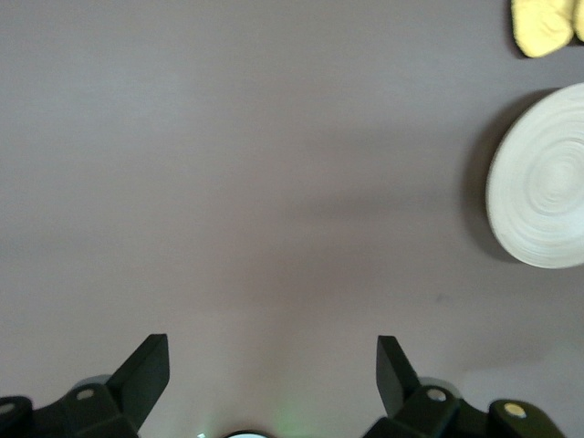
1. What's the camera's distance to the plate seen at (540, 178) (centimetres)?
58.3 cm
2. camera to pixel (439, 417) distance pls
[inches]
3.7 in
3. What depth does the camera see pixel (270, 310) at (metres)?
0.611 m
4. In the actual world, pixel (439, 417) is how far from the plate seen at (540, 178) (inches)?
24.6 in
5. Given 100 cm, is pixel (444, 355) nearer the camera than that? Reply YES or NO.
YES
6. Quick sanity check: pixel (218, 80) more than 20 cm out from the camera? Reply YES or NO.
YES
